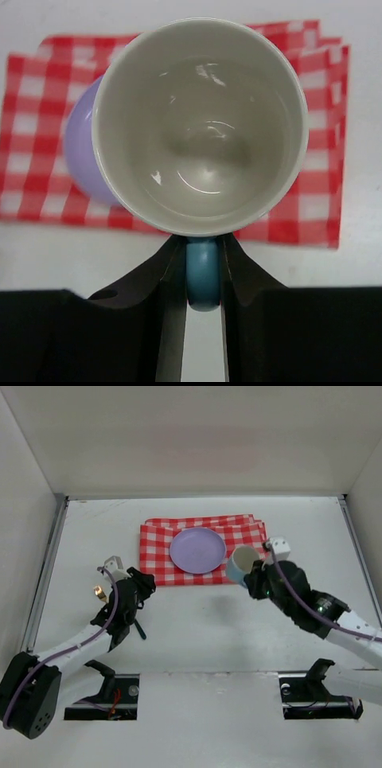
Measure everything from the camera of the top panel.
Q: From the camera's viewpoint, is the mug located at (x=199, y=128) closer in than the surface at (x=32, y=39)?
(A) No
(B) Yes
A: B
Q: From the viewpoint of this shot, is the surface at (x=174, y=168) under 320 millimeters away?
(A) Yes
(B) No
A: A
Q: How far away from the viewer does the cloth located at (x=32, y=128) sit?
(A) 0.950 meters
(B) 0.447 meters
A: B
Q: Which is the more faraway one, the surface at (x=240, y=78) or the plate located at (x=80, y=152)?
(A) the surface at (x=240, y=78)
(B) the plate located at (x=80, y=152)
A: B
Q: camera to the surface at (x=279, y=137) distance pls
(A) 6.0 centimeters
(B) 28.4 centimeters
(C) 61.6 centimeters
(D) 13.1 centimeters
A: D
